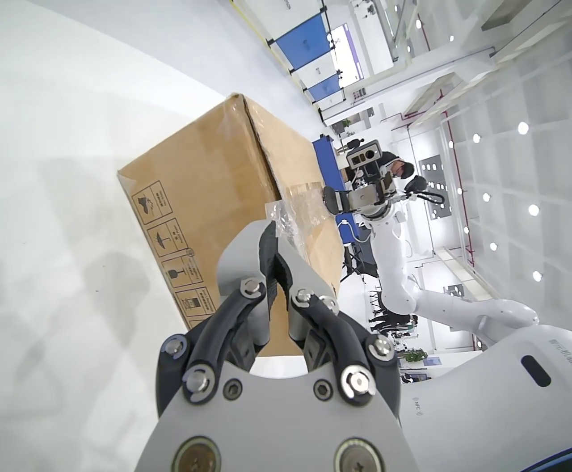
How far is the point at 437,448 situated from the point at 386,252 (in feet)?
1.32

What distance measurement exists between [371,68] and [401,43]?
84.1 centimetres

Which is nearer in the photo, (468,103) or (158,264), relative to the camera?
(158,264)

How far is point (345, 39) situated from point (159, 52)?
5498 mm

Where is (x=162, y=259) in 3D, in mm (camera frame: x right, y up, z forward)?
(-127, -20, 234)

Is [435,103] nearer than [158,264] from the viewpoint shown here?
No

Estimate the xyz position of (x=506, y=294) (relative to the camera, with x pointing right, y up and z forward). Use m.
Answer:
(5.918, -1.371, 5.119)

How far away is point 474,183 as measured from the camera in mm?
5559

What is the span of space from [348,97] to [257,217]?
683.9cm

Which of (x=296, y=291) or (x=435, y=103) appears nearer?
(x=296, y=291)

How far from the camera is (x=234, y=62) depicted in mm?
2324

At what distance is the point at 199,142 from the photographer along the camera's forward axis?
0.18 meters

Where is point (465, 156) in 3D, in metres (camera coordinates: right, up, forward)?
(5.192, 2.355, 5.632)

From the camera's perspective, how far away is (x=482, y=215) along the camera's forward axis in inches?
218.33

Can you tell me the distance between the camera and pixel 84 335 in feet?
0.54

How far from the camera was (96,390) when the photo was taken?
158 millimetres

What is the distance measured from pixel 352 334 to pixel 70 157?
0.882 feet

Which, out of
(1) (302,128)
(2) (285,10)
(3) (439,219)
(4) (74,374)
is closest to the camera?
(4) (74,374)

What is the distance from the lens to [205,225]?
202mm

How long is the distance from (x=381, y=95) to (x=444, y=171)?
3159 mm

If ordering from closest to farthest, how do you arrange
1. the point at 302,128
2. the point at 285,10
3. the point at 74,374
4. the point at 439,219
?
the point at 74,374
the point at 285,10
the point at 302,128
the point at 439,219

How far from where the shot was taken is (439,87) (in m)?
5.42

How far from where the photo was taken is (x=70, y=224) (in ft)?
0.57
